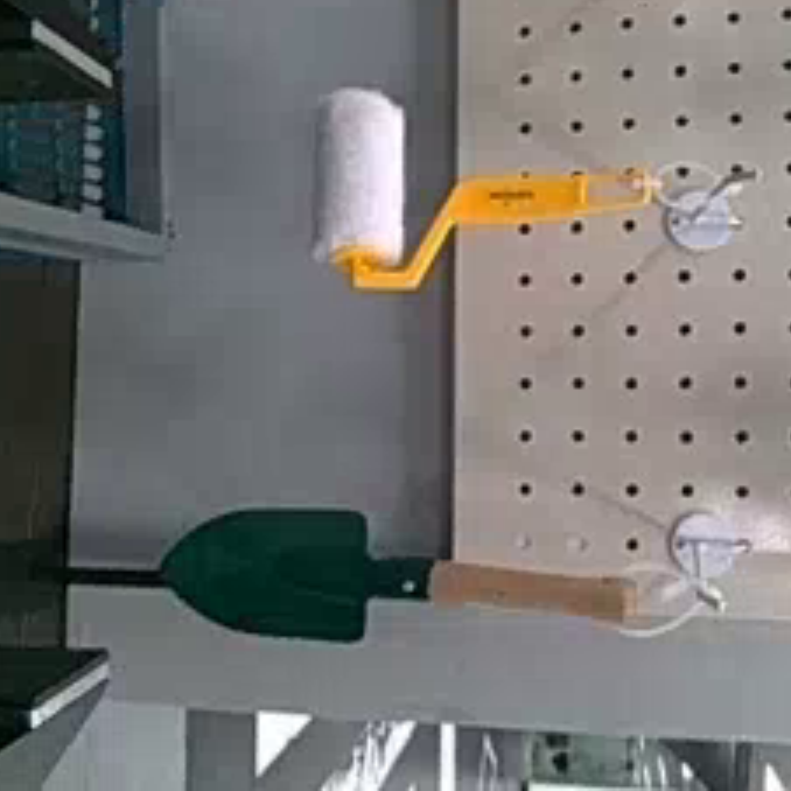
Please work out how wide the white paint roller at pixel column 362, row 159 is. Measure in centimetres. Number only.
3.9
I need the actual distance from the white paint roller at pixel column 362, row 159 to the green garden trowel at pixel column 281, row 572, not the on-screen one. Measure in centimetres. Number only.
19.1
